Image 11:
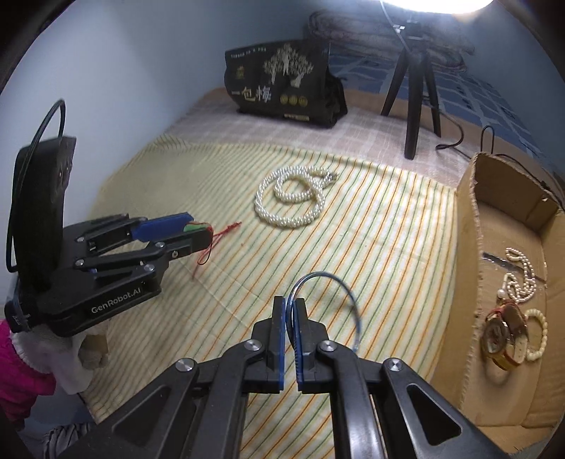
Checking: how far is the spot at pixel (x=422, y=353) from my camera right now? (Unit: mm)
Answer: Looking through the camera, the spot at pixel (x=422, y=353) is about 130 millimetres away.
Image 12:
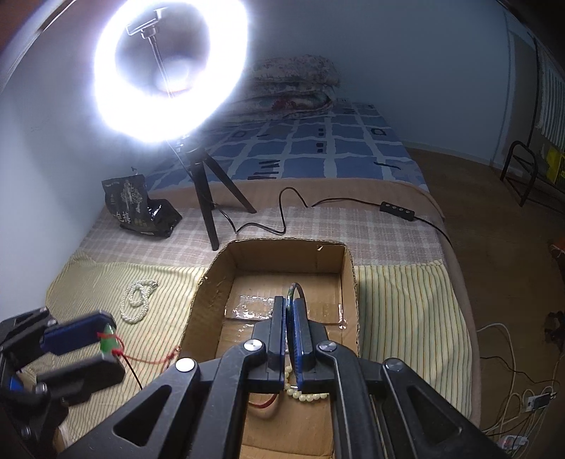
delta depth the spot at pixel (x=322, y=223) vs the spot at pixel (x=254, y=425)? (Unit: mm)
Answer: The depth offset of the spot at pixel (x=322, y=223) relative to the spot at pixel (x=254, y=425) is 204 millimetres.
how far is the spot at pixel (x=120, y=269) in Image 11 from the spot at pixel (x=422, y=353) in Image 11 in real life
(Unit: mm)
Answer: In the real scene, the spot at pixel (x=422, y=353) in Image 11 and the spot at pixel (x=120, y=269) in Image 11 are separated by 216 millimetres, point to point.
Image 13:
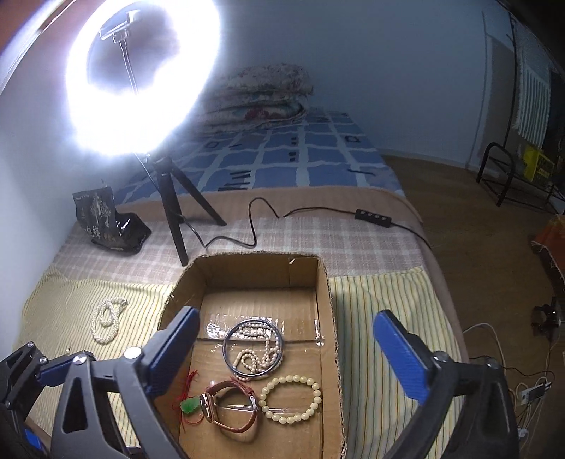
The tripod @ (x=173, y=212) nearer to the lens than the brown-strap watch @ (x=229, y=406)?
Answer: no
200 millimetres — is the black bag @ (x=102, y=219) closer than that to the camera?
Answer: no
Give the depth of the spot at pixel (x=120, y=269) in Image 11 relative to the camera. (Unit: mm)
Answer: The camera's distance to the spot at pixel (x=120, y=269) in Image 11 comes out to 99 millimetres.
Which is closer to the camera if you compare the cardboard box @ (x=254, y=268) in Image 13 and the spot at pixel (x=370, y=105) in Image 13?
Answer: Between the cardboard box @ (x=254, y=268) in Image 13 and the spot at pixel (x=370, y=105) in Image 13, the lens is nearest to the cardboard box @ (x=254, y=268) in Image 13.
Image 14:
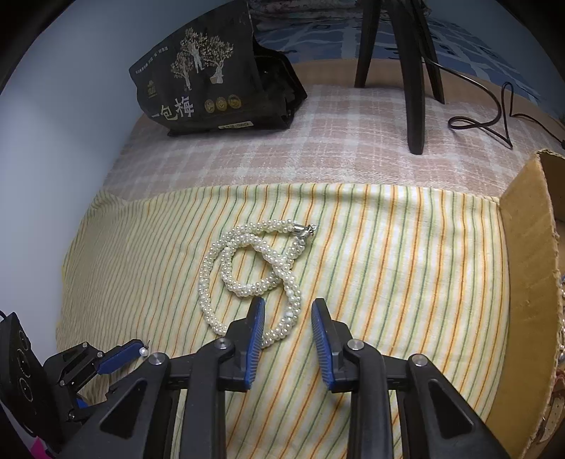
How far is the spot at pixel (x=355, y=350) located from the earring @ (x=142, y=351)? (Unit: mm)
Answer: The segment joining the spot at pixel (x=355, y=350) and the earring @ (x=142, y=351) has a length of 186 millimetres.
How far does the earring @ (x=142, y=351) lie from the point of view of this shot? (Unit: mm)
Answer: The earring @ (x=142, y=351) appears at a camera distance of 151 millimetres.
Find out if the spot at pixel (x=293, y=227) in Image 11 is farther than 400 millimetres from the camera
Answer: no
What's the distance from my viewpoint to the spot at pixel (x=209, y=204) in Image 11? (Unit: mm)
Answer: The spot at pixel (x=209, y=204) in Image 11 is at a depth of 258 millimetres.
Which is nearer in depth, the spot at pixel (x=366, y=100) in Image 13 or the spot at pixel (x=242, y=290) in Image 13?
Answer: Between the spot at pixel (x=242, y=290) in Image 13 and the spot at pixel (x=366, y=100) in Image 13, the nearer to the camera turns out to be the spot at pixel (x=242, y=290) in Image 13.
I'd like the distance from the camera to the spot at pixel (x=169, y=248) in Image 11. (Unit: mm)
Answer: Looking through the camera, the spot at pixel (x=169, y=248) in Image 11 is about 139 millimetres away.
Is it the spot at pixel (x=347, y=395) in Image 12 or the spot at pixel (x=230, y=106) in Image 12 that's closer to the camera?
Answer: Between the spot at pixel (x=347, y=395) in Image 12 and the spot at pixel (x=230, y=106) in Image 12, the one closer to the camera is the spot at pixel (x=347, y=395) in Image 12.
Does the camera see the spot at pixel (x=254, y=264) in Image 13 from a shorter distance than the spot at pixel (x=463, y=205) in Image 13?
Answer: yes
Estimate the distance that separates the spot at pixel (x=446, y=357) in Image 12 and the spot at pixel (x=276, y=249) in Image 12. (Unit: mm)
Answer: The spot at pixel (x=446, y=357) in Image 12 and the spot at pixel (x=276, y=249) in Image 12 sit about 269 millimetres from each other.
